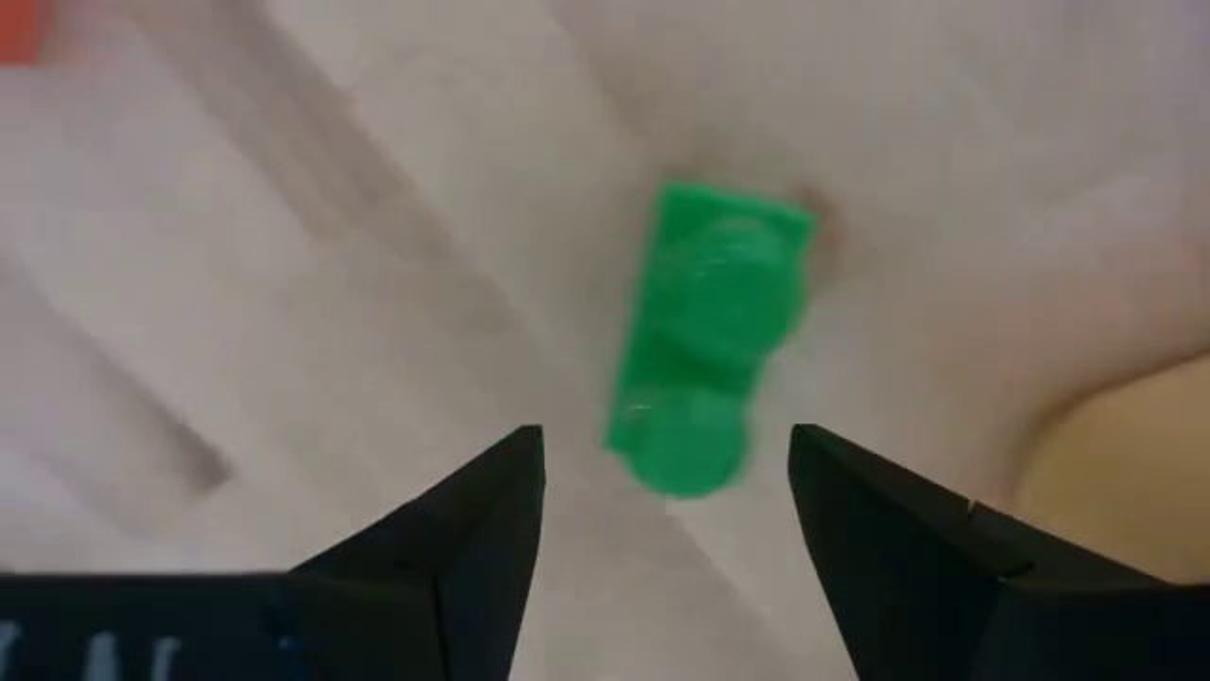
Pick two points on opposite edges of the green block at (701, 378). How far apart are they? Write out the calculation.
Physical size ≈ 6.4 cm
Edges: (675, 496), (743, 196)
Size in pixels = √((743 − 675)² + (496 − 196)²) = 308 px
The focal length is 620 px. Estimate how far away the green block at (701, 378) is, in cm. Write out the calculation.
Depth = focal length × physical size / size in pixels = 620 × 6.4 / 308 = 12.9 cm
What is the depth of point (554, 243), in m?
0.150
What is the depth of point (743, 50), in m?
0.131
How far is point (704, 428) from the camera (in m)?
0.125
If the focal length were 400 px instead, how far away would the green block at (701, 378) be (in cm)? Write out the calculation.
Depth = focal length × physical size / size in pixels = 400 × 6.4 / 308 = 8.3 cm
